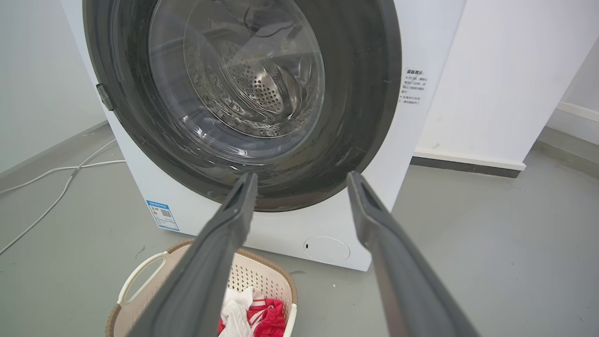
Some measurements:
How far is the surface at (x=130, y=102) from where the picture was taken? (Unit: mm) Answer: 416 mm
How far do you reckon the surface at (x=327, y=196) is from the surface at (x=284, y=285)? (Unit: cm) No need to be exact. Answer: 22 cm
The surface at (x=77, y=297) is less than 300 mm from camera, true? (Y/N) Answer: N
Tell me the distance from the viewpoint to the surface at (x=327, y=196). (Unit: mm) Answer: 412 mm
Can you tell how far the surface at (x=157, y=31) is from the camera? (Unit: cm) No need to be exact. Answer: 37 cm
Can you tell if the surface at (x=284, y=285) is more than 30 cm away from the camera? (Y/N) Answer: Y
